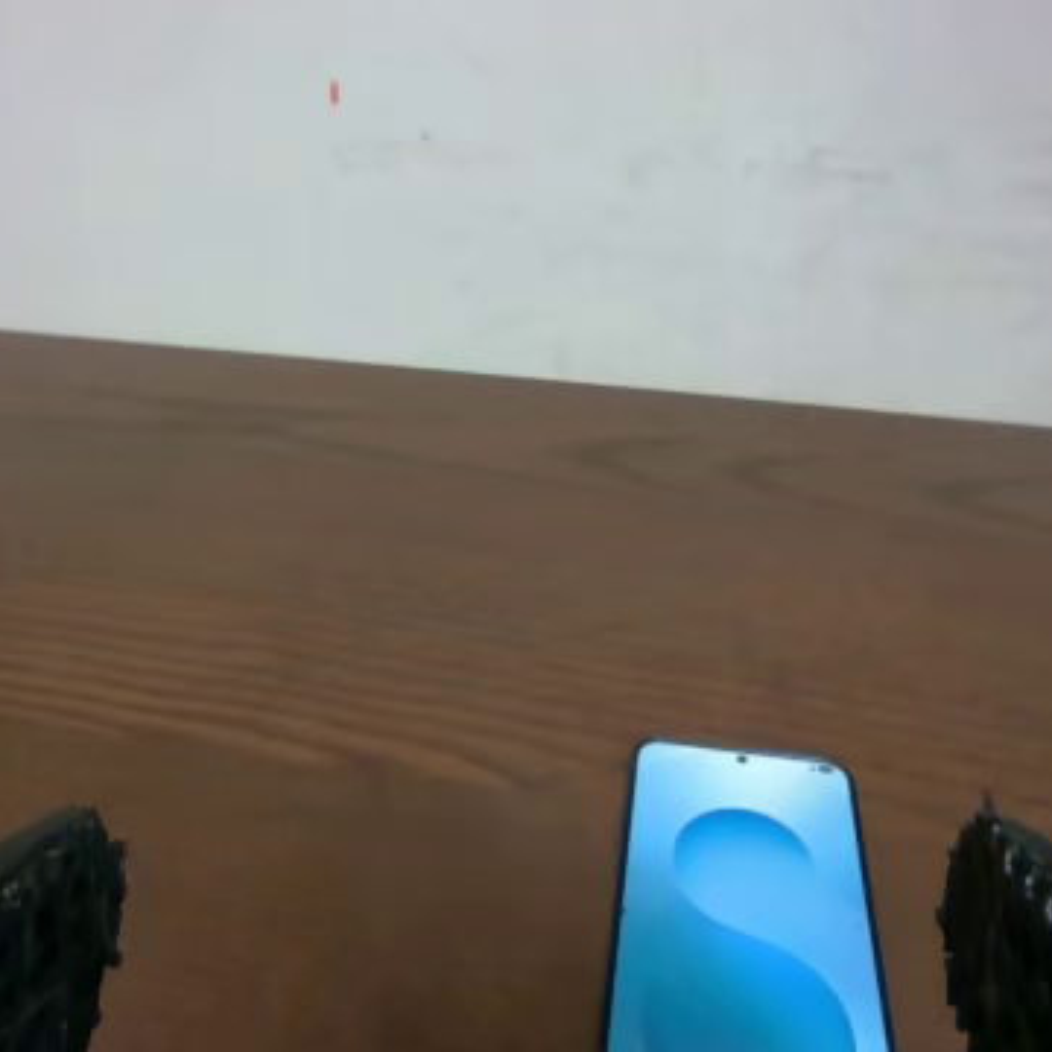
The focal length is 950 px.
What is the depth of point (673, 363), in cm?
60.2
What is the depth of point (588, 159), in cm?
54.6
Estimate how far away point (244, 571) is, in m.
0.420
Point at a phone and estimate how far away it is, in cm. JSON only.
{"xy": [746, 939], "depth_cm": 26.6}
